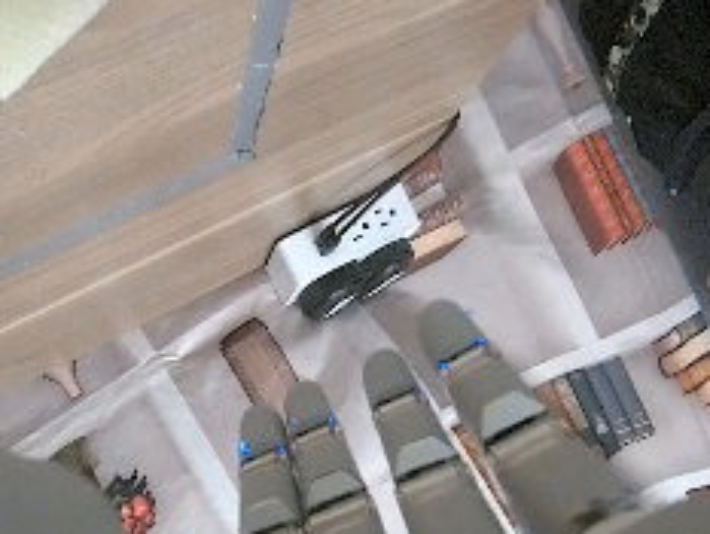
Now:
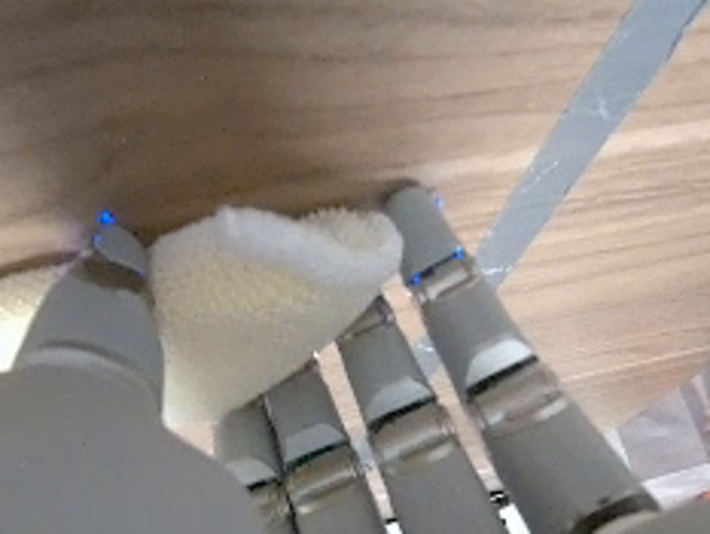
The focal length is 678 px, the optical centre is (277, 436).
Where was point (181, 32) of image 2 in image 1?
out of view
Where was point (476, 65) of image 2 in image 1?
out of view
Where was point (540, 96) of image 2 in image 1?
out of view
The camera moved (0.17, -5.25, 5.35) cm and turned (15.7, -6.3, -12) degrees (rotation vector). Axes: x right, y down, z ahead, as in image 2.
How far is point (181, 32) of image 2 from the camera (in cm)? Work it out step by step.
Match in image 1: out of view, so can't triangulate
Depth ≈ 10.7 cm
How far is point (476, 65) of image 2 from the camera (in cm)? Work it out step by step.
Match in image 1: out of view, so can't triangulate
Depth ≈ 13.1 cm
